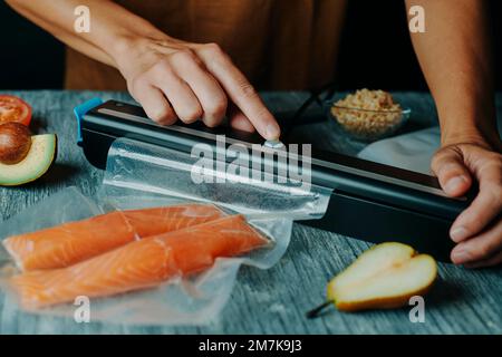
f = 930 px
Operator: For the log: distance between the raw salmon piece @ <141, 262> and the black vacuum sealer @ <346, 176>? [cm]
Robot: approx. 19.5 cm
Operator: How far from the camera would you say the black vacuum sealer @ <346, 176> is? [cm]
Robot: approx. 80.6 cm
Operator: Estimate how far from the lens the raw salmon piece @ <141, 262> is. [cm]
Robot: approx. 73.5 cm
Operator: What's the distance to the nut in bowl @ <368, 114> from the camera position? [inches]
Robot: approx. 39.5 in
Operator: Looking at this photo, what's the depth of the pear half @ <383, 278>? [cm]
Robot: approx. 73.5 cm
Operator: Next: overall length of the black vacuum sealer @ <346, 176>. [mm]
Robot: approx. 340 mm
